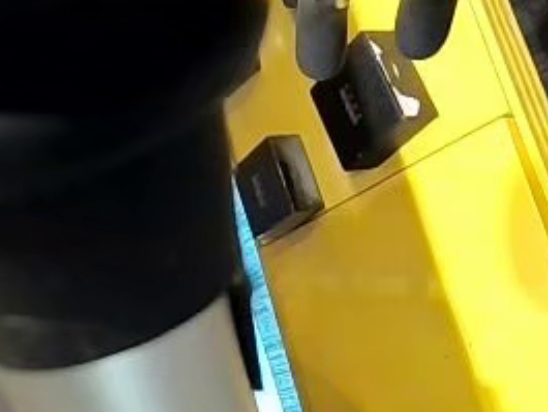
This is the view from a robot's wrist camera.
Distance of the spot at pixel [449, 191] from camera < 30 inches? yes
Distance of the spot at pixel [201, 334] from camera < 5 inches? yes
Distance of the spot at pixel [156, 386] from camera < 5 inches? yes
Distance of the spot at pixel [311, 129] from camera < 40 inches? yes
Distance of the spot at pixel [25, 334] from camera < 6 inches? yes
